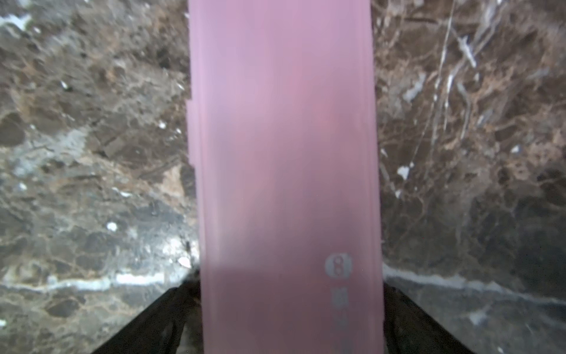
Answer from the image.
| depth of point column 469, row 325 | 95mm. |
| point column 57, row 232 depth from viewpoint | 99mm. |
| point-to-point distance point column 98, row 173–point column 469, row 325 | 194mm. |
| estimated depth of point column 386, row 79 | 95mm. |
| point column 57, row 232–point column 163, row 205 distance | 55mm. |
